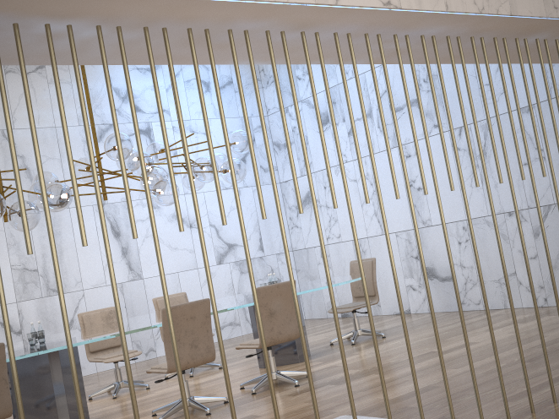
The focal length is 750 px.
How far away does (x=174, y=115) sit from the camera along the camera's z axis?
1252 cm

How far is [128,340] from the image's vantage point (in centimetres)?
1144

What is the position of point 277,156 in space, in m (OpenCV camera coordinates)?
(-0.04, -0.95, 13.57)

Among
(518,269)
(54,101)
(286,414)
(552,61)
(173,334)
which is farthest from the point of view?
(54,101)

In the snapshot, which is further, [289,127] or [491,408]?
[289,127]

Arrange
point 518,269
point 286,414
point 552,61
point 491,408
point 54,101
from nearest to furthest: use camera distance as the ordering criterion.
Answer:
point 491,408 < point 286,414 < point 552,61 < point 518,269 < point 54,101

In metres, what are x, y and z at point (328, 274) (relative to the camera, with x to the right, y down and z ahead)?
(0.26, 0.35, 3.96)

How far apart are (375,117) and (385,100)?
0.34 m

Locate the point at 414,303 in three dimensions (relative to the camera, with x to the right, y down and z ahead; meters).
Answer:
(2.02, 1.41, 11.28)

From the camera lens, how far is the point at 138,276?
11.7 metres

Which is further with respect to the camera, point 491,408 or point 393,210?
point 393,210

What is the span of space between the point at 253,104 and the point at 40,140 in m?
4.02

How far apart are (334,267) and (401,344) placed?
163 inches

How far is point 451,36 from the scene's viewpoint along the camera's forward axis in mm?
5071

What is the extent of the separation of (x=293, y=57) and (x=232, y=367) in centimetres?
522

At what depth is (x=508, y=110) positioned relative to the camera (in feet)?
16.7

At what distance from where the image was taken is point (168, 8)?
350 cm

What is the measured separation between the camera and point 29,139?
434 inches

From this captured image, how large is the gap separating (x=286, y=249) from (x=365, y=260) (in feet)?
19.8

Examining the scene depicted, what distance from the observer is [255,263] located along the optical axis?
1301 centimetres

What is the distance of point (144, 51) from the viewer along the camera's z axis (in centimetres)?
408

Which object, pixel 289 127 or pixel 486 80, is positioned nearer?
pixel 486 80

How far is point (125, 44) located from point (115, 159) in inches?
136
